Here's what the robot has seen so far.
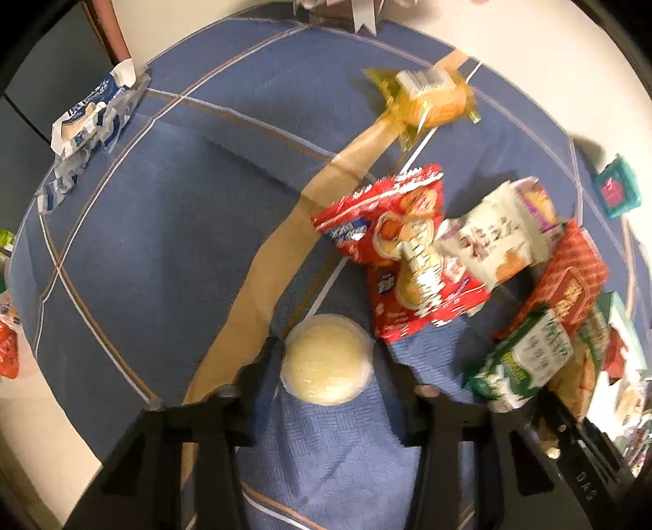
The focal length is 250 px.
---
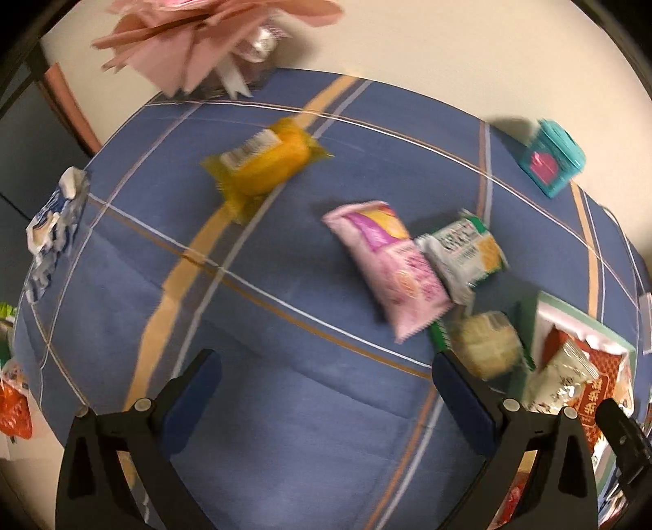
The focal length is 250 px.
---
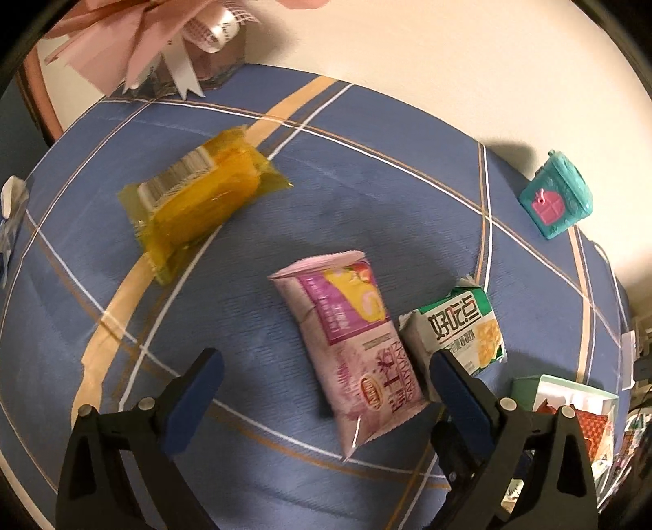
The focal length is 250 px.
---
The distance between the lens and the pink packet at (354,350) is 4.2 inches.
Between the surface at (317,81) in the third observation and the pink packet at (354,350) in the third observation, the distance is 12.9 inches.
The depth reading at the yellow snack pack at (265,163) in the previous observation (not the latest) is 7.6 inches.
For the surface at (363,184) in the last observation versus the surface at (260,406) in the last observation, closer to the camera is the surface at (260,406) in the last observation.
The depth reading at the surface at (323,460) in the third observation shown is 4.6 inches.
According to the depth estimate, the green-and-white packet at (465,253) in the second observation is 6.7 inches from the camera.
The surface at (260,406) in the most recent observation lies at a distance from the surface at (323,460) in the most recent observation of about 1.9 inches.
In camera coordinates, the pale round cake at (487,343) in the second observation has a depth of 5.7 inches.
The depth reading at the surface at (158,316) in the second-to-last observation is 7.1 inches.
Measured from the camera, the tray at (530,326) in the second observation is 6.0 inches away.
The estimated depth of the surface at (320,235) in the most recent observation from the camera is 6.5 inches.
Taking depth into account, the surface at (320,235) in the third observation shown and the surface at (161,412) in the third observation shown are 5.4 inches apart.
